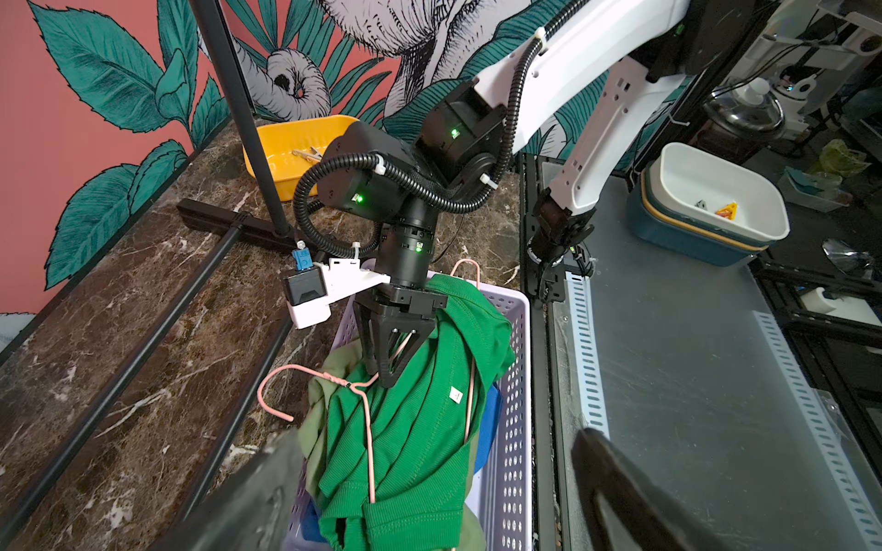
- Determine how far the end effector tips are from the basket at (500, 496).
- The separation between the fingertips and the basket at (500, 496) measures 36.6 cm.
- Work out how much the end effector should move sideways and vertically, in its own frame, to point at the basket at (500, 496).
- In the gripper frame, pointing the fingers straight at the basket at (500, 496) calls for a shift of 8.3 cm to the right and 32.0 cm down.
